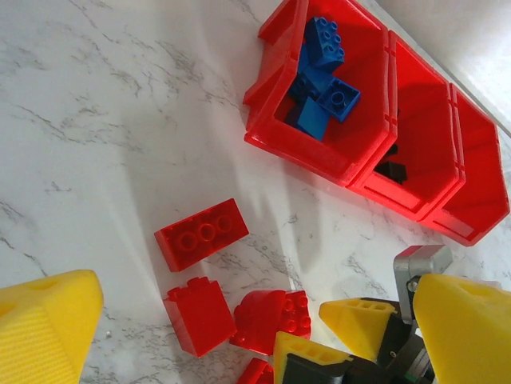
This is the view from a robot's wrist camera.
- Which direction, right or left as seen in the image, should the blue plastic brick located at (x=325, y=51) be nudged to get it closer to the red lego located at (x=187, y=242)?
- left
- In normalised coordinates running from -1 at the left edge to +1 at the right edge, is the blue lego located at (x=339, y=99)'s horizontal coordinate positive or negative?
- positive
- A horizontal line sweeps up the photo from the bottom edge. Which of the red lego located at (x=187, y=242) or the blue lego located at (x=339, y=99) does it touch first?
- the red lego
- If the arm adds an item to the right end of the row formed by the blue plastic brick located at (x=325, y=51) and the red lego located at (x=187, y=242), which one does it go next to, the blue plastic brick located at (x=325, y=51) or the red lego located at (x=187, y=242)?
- the blue plastic brick
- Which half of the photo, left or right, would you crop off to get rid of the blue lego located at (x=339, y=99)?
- right
